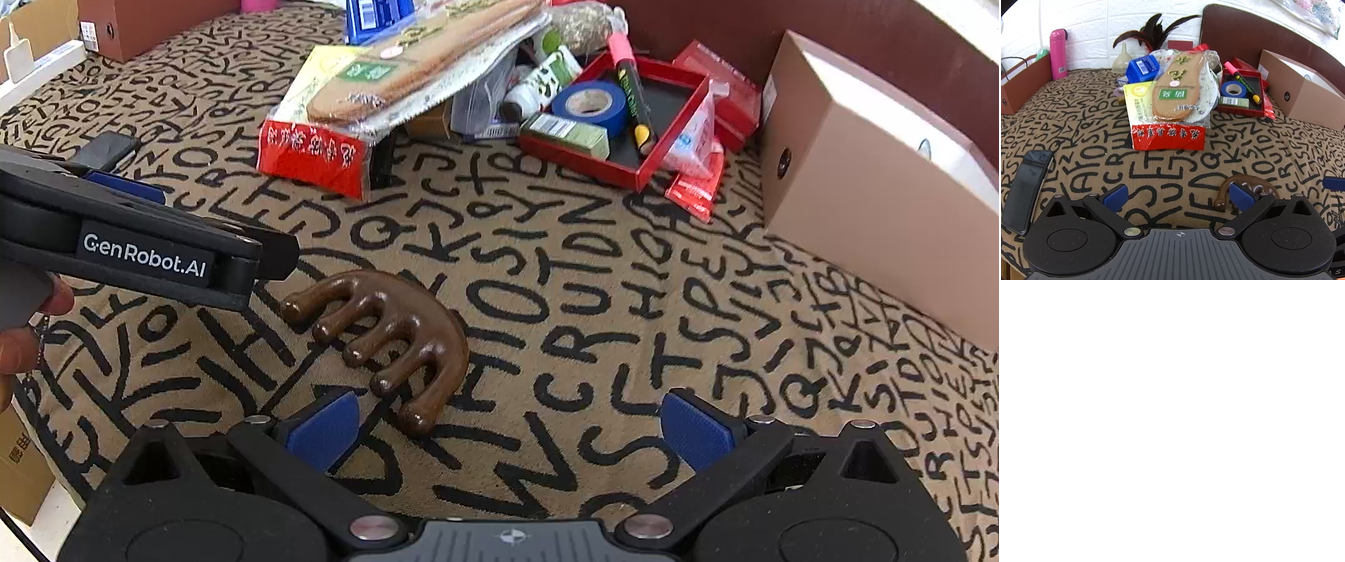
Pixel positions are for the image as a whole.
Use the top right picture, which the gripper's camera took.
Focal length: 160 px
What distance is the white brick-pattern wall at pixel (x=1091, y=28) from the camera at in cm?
It's about 38.7 centimetres away.

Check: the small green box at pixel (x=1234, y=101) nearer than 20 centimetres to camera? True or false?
false

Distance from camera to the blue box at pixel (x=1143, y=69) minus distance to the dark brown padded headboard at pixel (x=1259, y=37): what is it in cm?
That's about -13.2 centimetres.

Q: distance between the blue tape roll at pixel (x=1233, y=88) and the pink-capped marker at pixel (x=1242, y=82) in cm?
It's about 2.8 centimetres.

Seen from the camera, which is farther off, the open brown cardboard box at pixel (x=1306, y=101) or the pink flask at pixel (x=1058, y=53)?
The pink flask is the more distant one.

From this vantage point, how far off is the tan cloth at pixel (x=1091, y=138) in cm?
Depth: 23.0 centimetres.

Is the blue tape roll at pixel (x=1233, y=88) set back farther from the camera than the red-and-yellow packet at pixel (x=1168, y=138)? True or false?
true

